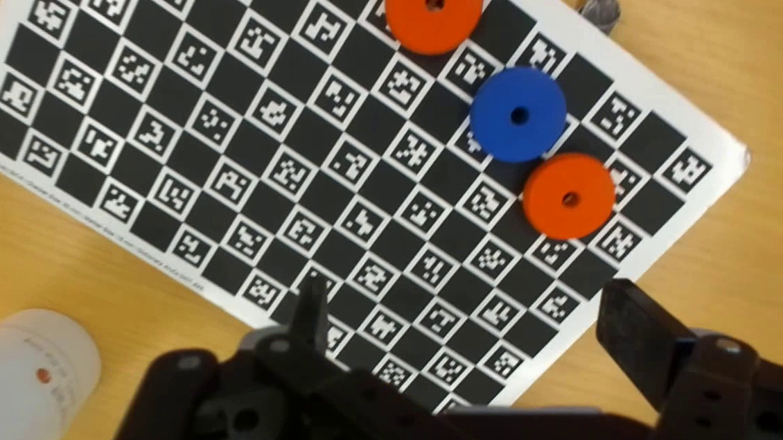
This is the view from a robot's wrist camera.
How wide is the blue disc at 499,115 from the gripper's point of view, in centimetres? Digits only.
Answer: 3.9
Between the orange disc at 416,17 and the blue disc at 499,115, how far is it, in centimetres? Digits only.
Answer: 5.0
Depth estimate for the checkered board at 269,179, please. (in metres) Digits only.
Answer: 0.232
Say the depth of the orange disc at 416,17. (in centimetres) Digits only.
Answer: 19.4
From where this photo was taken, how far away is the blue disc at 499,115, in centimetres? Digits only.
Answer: 20.4
